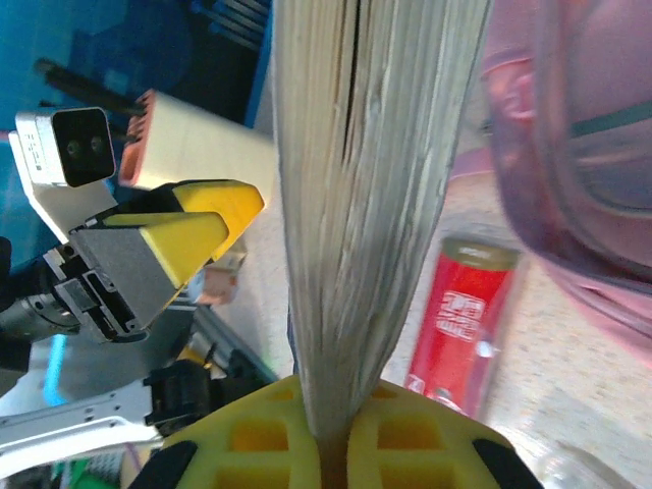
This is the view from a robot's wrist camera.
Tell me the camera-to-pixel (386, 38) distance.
2.1 inches
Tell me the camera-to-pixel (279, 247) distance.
23.5 inches
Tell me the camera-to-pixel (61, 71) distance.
18.7 inches
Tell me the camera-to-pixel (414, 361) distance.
14.2 inches
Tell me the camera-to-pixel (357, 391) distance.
2.6 inches
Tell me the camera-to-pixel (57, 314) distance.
10.1 inches
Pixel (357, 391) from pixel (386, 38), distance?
2.1 inches
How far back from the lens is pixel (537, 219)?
10.0 inches
